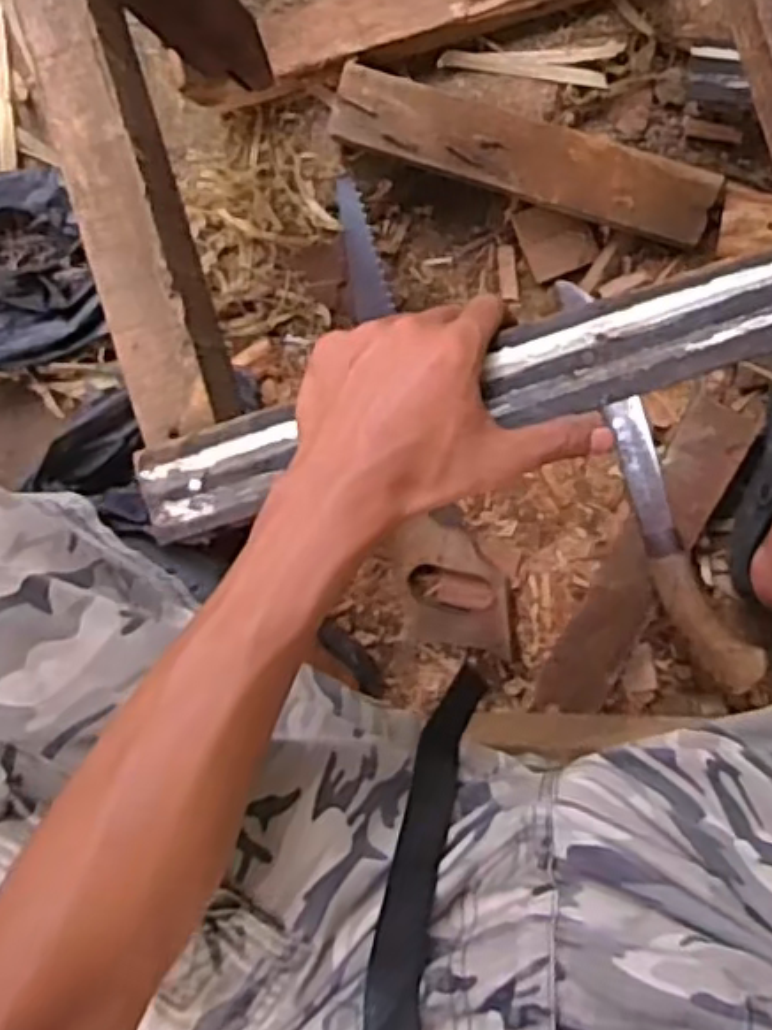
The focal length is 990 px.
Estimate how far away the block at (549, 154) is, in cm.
82.3
